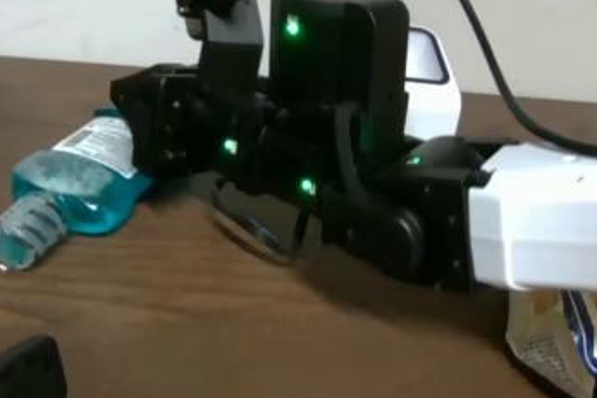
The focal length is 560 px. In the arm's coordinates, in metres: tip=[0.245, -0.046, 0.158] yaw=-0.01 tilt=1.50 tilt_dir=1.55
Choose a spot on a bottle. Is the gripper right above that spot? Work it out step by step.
Bottle: at (76, 181)
Spot straight below the gripper: below the picture
Gap right in the picture ≈ -0.133 m
Gap up in the picture ≈ 0.233 m
Picture right, in the arm's axes = (cos(yaw), sin(yaw)) = (cos(-0.01), sin(-0.01)) = (1.000, -0.010)
Picture up, in the arm's axes = (-sin(yaw), cos(yaw)) = (0.010, 1.000)
Move = gap right × picture right + gap up × picture up = -0.133 × (1.000, -0.010) + 0.233 × (0.010, 1.000) = (-0.131, 0.234) m
New position = tip + move = (0.245, -0.046) + (-0.131, 0.234) = (0.114, 0.188) m
Length of the move = √((-0.131)² + 0.234²) = 0.268 m
Lined up (within 0.02 m)? 0.268 ≥ 0.02, so no
